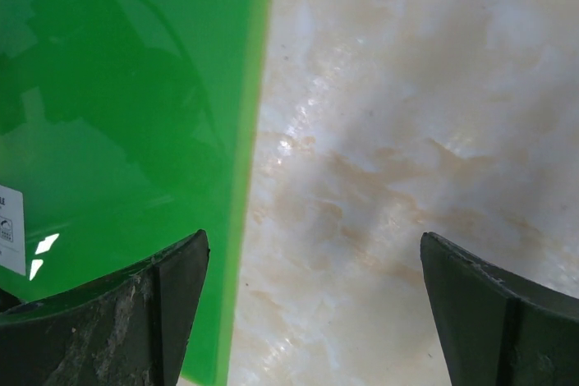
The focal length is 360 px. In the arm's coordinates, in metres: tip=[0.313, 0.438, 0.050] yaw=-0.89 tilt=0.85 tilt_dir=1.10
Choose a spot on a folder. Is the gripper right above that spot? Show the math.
Folder: at (123, 131)
Spot straight below the gripper: (339, 226)
Offset right in the image: about -0.149 m
Offset up in the image: about 0.049 m
Image right, in the arm's axes = (cos(yaw), sin(yaw)) = (cos(-0.89), sin(-0.89)) = (0.629, -0.777)
Image up, in the arm's axes = (-sin(yaw), cos(yaw)) = (0.777, 0.629)
Move = offset right * image right + offset up * image up = -0.149 * (0.629, -0.777) + 0.049 * (0.777, 0.629) = (-0.056, 0.147) m
Target = tip + move = (0.313, 0.438) + (-0.056, 0.147) = (0.257, 0.585) m
Distance to move = sqrt((-0.056)^2 + 0.147^2) = 0.157 m
Lined up (within 0.02 m)? 0.157 >= 0.02, so no
